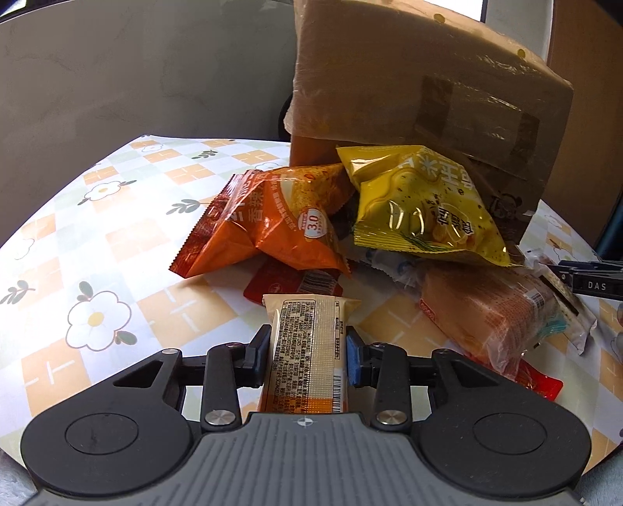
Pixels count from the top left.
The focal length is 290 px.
Query: Find the distance between the cardboard box located at (x=428, y=90) and the beige snack bar located at (x=312, y=350). Roughly is fine. Use a full sentence.
Result: Taking depth into account, the cardboard box located at (x=428, y=90) and the beige snack bar located at (x=312, y=350) are 220mm apart.
Query: What's the depth of the cardboard box located at (x=428, y=90) in this frame? Roughly is fine. Use a full sentence.
Result: Along the camera's viewing axis, the cardboard box located at (x=428, y=90) is 197mm out.
Query: The beige snack bar located at (x=312, y=350) vs point (x=435, y=41): is the first one farther from the camera? Yes or no?
Result: no
Query: Is point (x=377, y=204) at less than 300mm from the camera? Yes or no?
Result: yes
Query: Compute the depth of point (x=399, y=215) in camera coordinates. Roughly is fine. Use a full sentence.
Result: Relative to the camera, point (x=399, y=215) sits at a depth of 155mm.
